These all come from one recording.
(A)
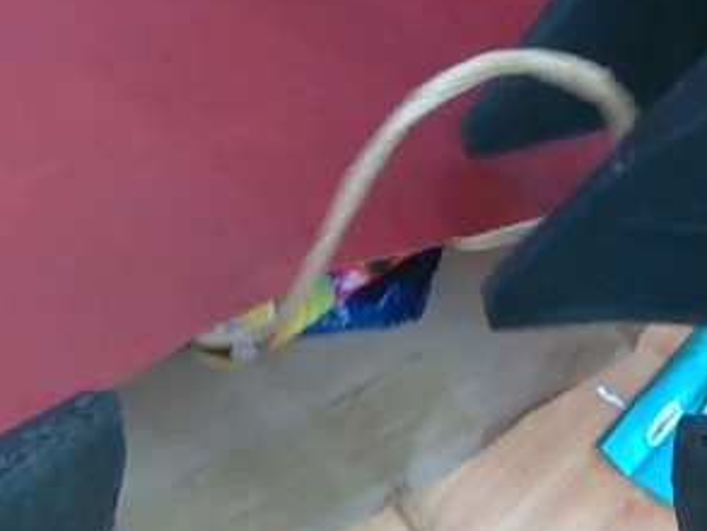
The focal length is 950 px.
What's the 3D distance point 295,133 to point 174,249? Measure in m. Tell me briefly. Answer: Around 0.056 m.
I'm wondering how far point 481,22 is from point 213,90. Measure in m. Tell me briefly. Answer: About 0.102 m.
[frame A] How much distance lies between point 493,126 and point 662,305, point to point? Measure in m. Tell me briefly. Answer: Somewhere around 0.082 m.
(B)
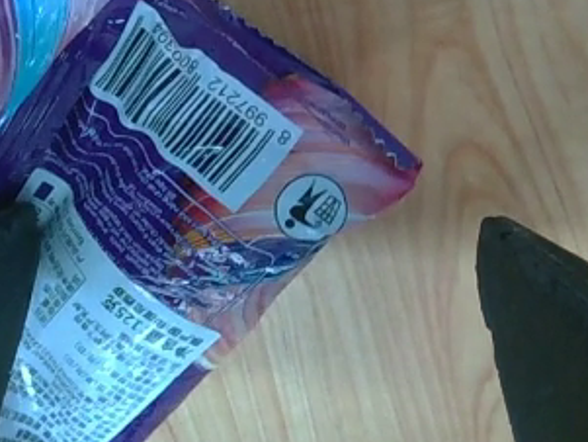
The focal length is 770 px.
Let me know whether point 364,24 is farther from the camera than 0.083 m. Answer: yep
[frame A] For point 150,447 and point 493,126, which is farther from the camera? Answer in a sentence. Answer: The farther one is point 150,447.
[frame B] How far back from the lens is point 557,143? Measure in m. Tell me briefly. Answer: Roughly 0.148 m from the viewpoint.
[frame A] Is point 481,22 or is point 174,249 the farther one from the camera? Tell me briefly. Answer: Probably point 481,22.
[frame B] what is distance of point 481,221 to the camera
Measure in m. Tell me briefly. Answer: Looks like 0.157 m.
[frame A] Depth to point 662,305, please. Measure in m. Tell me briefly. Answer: 0.194 m.
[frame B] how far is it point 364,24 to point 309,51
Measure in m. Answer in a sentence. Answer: My estimate is 0.011 m.
